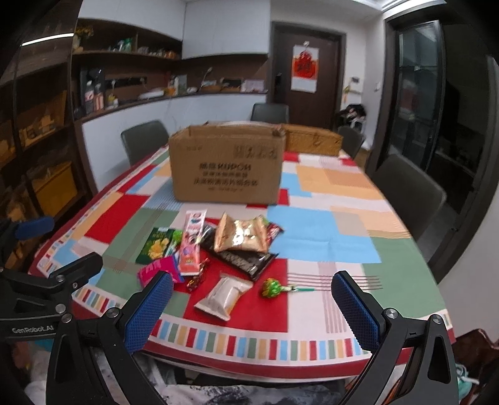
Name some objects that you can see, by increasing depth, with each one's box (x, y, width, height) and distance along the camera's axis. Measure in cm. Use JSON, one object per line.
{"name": "white snack packet", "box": [194, 274, 59, 47], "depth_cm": 21.1}
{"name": "green lollipop", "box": [262, 278, 53, 20], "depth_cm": 23.3}
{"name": "pink snack packet", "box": [138, 255, 46, 33], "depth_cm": 24.9}
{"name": "pink snack packet", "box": [178, 210, 29, 66], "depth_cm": 26.1}
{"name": "black snack packet", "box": [200, 223, 78, 58], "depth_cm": 27.5}
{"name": "brown wrapped candy", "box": [214, 212, 55, 41], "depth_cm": 27.9}
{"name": "green lollipop", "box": [172, 230, 10, 15], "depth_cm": 30.7}
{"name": "cardboard box", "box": [169, 123, 116, 81], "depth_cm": 36.4}
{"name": "brown wicker box", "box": [282, 124, 60, 32], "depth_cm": 71.5}
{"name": "dark gray chair", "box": [337, 126, 29, 33], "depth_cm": 85.8}
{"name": "dark gray chair", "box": [121, 120, 48, 46], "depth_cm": 91.1}
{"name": "dark gray chair", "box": [251, 103, 38, 21], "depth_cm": 175.6}
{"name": "red wall calendar", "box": [291, 45, 28, 48], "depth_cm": 193.0}

